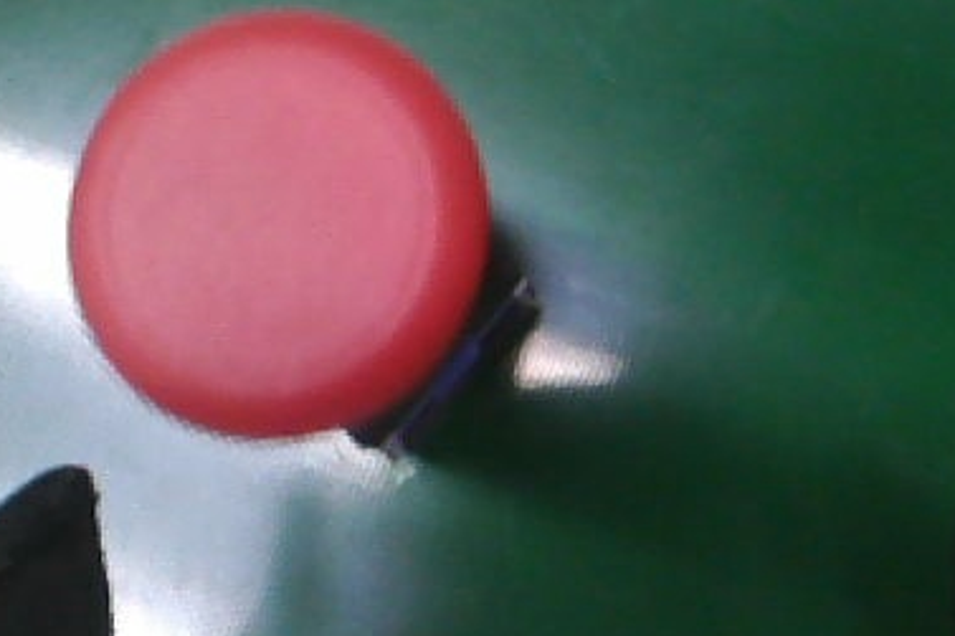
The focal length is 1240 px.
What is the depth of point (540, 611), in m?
0.17
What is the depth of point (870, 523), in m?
0.17
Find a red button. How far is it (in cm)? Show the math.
Location: (277, 229)
Endpoints: (279, 13), (279, 434)
Size in the image = 434 − 13 = 421 px
Physical size ≈ 3.1 cm
Distance from the camera = focal length × physical size ÷ size in the image = 1240 × 3.1 ÷ 421 = 9.1 cm
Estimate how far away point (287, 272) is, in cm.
8.7
